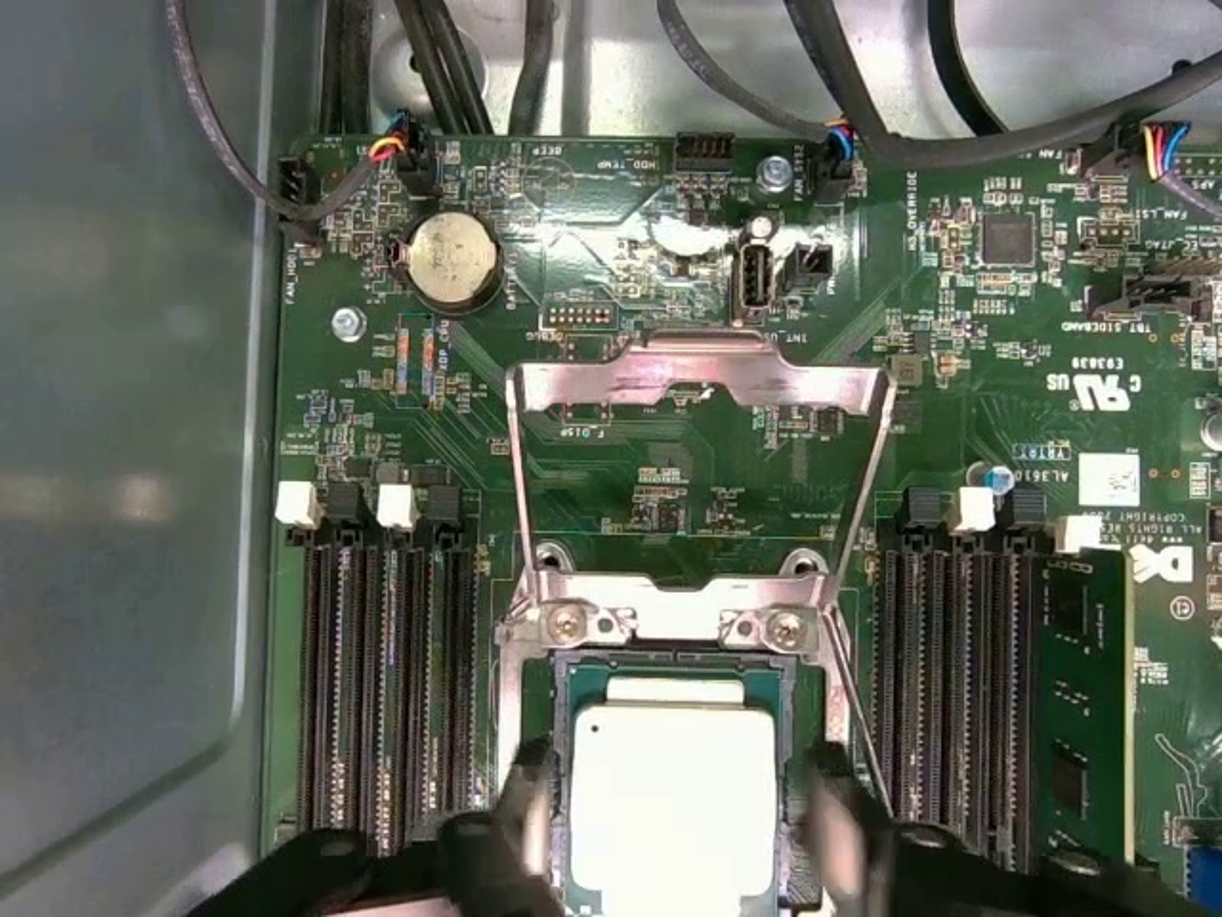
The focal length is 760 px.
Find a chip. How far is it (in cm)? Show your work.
Location: (1007, 234)
Endpoints: (982, 240), (1033, 240)
Size in the image = 1033 − 982 = 51 px
Actual size ≈ 1.1 cm
Depth = focal length × actual size ÷ size in the image = 760 × 1.1 ÷ 51 = 16.4 cm
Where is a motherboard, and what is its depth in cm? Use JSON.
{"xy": [554, 469], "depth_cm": 16.7}
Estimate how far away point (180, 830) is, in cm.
14.0
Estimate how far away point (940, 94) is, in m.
0.18
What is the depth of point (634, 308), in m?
0.17
